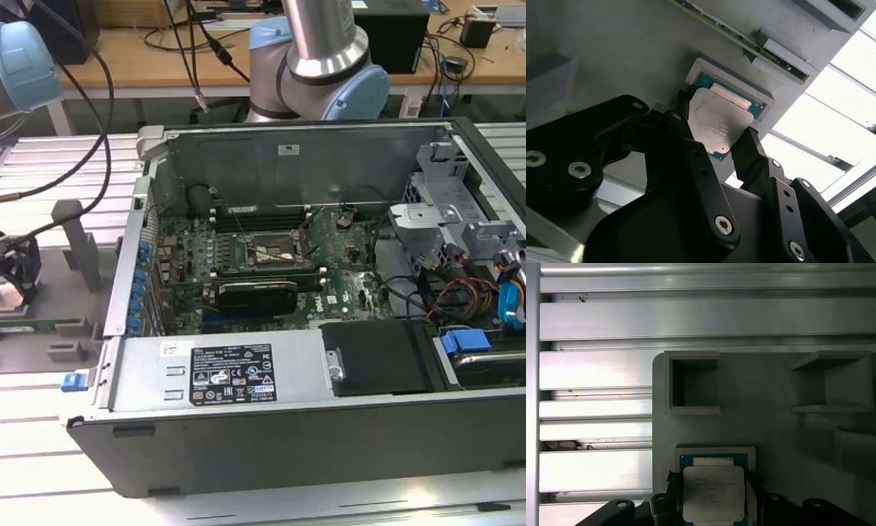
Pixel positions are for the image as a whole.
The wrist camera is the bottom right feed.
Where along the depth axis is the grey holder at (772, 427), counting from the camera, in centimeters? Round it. 17 cm
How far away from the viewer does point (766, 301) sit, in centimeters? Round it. 18 cm
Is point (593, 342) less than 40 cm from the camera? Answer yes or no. yes
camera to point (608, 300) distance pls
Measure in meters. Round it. 0.18 m
